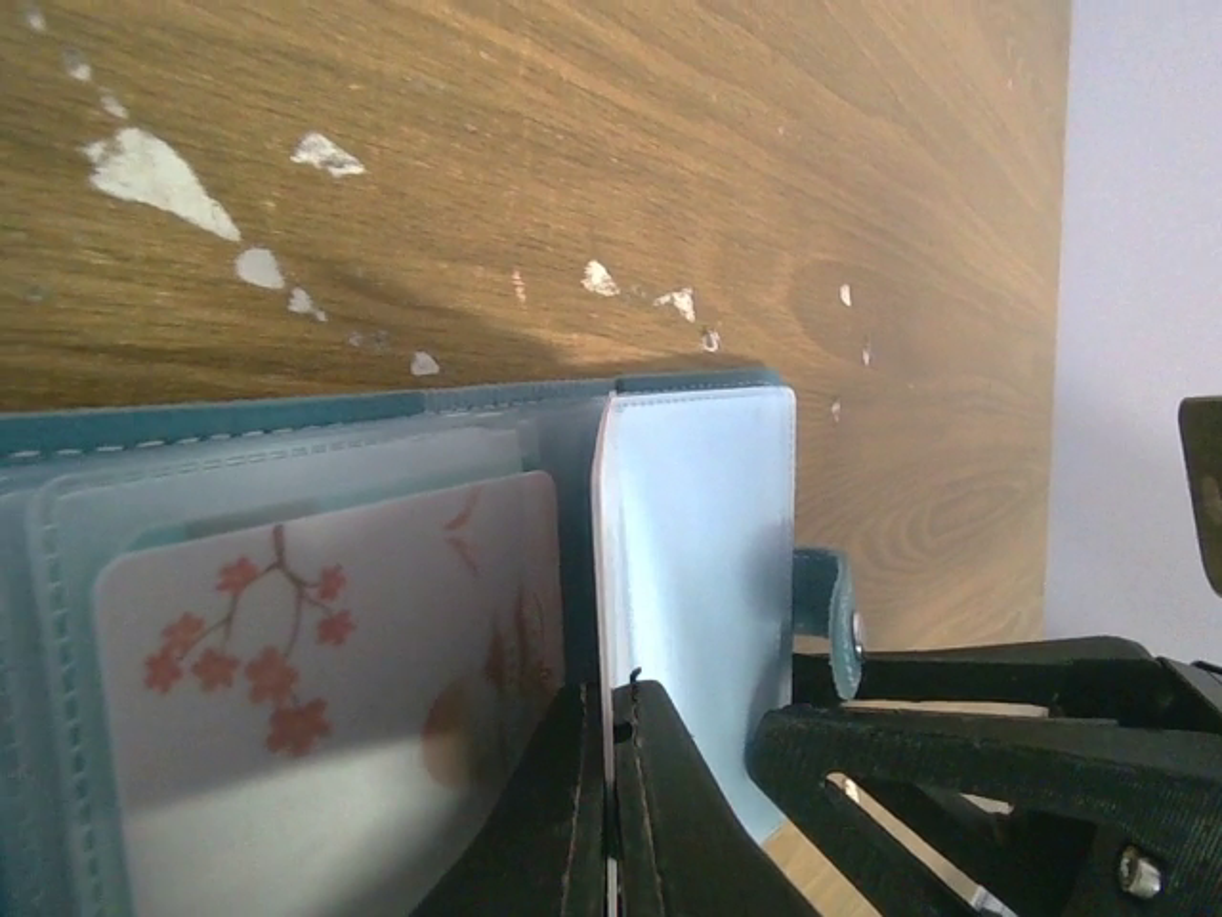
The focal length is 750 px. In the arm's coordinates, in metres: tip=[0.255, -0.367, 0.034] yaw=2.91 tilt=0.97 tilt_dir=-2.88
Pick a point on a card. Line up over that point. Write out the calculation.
Card: pixel (329, 682)
Where the gripper would land: (539, 713)
Offset right in the picture ≈ -0.032 m
Offset up in the picture ≈ 0.013 m
Picture right, in the arm's axes = (cos(yaw), sin(yaw)) = (cos(2.91), sin(2.91)) = (-0.973, 0.230)
Picture up, in the arm's axes = (-sin(yaw), cos(yaw)) = (-0.230, -0.973)
Move = offset right × picture right + offset up × picture up = -0.032 × (-0.973, 0.230) + 0.013 × (-0.230, -0.973) = (0.028, -0.020) m
Target = tip + move = (0.255, -0.367) + (0.028, -0.020) = (0.283, -0.387) m
Distance to move = √(0.028² + (-0.020)²) = 0.034 m
Lined up before the move (within 0.02 m)? 0.034 ≥ 0.02, so no
